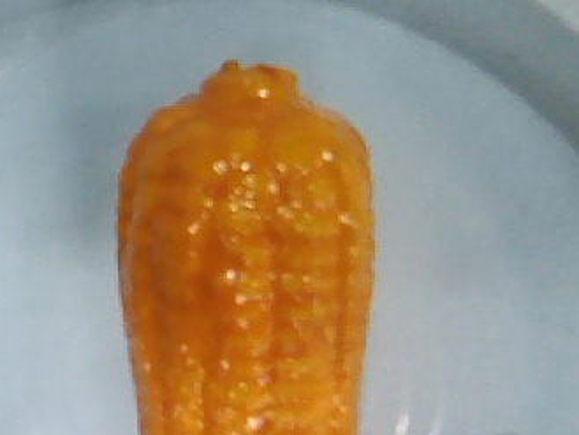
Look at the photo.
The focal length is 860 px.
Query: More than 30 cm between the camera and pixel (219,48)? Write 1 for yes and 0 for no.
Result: 0
